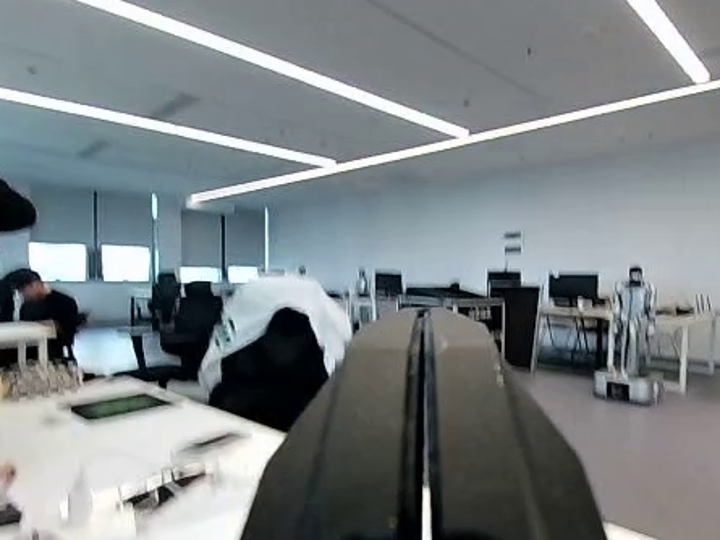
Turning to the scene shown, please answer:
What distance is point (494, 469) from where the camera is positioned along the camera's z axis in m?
0.06

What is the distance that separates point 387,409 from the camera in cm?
6.7

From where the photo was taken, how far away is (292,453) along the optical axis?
0.07 metres

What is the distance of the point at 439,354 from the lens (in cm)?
7.6

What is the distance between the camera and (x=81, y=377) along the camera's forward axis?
1.41m

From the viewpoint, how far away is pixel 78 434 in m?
1.03

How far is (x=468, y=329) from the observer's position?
0.277 feet

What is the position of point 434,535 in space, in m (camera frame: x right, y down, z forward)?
(0.008, 0.029, 0.052)

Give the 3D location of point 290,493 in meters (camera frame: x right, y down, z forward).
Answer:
(-0.008, 0.027, 0.060)

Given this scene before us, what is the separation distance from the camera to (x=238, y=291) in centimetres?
152.6

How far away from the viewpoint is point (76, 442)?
991 millimetres
